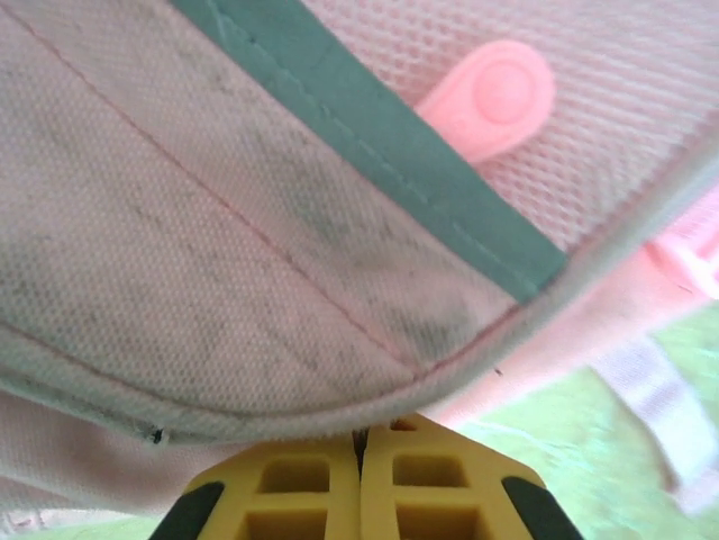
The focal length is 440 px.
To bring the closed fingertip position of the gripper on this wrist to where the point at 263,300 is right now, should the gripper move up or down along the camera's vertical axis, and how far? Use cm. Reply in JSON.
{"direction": "up", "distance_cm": 3.0}

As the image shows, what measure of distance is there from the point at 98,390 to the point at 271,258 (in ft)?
0.098

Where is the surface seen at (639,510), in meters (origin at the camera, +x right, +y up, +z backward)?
(0.128, -0.108, -0.196)

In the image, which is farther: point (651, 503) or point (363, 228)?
point (651, 503)

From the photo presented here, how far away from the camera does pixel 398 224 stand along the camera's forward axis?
0.064m

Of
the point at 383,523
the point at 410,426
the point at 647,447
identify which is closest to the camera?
the point at 383,523

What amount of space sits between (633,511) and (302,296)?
0.212 metres

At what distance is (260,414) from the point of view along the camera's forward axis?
66 millimetres

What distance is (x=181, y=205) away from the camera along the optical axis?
6.1 centimetres

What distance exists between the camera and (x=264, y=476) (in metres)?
0.067

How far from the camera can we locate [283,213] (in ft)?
0.209

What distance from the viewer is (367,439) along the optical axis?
0.075 m

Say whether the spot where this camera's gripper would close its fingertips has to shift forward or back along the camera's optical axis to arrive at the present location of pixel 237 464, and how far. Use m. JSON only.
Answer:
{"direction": "back", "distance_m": 0.024}

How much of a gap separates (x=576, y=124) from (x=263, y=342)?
6.0 centimetres

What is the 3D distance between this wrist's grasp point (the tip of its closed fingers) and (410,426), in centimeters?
1.4

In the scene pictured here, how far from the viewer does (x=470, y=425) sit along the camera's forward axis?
17.5 centimetres

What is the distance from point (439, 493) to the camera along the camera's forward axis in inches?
2.38

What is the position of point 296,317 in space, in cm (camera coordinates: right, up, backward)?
(-0.9, -0.7, -6.6)

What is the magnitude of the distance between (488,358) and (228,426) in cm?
4.1

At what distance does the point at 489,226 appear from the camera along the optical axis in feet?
0.216

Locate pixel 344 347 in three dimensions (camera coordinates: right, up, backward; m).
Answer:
(-0.002, -0.012, -0.067)

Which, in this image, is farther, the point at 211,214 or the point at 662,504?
the point at 662,504

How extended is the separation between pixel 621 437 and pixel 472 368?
0.161 meters

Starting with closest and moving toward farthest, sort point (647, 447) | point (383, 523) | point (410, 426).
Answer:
point (383, 523) < point (410, 426) < point (647, 447)

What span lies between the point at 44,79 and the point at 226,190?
27 mm

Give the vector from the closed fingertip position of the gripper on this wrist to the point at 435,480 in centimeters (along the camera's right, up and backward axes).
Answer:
(1.1, -0.1, 2.0)
